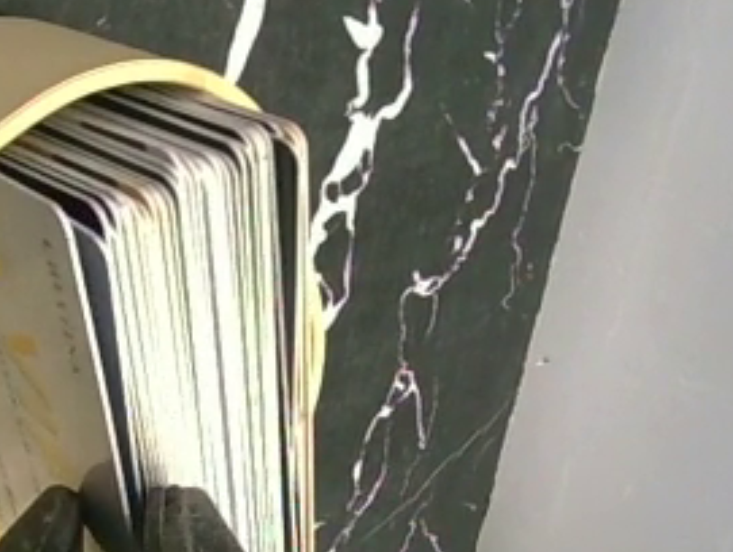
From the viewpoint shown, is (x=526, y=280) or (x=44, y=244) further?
(x=526, y=280)

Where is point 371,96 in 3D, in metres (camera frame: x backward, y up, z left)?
(-0.250, 0.040, 0.000)

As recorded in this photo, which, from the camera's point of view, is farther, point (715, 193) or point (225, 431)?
point (715, 193)

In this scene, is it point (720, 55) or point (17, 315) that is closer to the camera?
point (17, 315)

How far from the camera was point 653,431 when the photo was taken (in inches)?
15.81

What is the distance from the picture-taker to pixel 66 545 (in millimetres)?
126

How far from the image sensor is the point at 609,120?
0.353 meters

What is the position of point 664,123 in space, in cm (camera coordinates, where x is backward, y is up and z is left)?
(-36.6, 4.7, -9.2)

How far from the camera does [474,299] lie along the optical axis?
1.060 feet

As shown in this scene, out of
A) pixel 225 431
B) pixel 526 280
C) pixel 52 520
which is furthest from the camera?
pixel 526 280

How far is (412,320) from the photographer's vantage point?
30.1cm

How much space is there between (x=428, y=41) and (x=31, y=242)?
0.146 m

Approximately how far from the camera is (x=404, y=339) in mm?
302

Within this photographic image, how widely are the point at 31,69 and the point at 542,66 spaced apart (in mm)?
191

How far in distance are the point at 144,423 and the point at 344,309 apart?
13.3 centimetres

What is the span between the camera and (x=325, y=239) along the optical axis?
25.6cm

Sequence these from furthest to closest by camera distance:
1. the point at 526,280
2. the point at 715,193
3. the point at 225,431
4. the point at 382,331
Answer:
the point at 715,193
the point at 526,280
the point at 382,331
the point at 225,431

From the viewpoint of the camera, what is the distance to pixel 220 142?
0.139m

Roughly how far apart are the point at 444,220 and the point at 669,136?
109 millimetres

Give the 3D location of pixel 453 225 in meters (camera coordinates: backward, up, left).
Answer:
(-0.298, 0.013, -0.022)

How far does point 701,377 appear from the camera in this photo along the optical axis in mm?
385

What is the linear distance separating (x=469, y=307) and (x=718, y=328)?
0.102 m

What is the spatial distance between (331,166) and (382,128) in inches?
0.71
